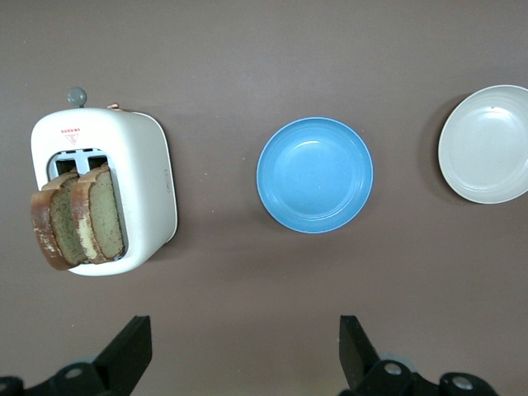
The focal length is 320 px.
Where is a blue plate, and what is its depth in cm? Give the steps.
Position in the image: (314, 169)
Edges: (256, 175), (372, 175)
Apparent span = 372 - 256 = 116 px
Actual span ≈ 19.9 cm
Distance from the camera = focal length * actual span / apparent span = 320 * 19.9 / 116 = 54.9 cm
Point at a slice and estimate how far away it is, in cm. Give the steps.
Position in the image: (54, 226)
Edges: (53, 180), (62, 270)
Apparent span = sqrt((62 - 53)^2 + (270 - 180)^2) = 90 px
Actual span ≈ 10.5 cm
Distance from the camera = focal length * actual span / apparent span = 320 * 10.5 / 90 = 37.3 cm
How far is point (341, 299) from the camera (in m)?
0.617
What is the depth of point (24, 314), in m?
0.621
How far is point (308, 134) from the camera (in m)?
0.547
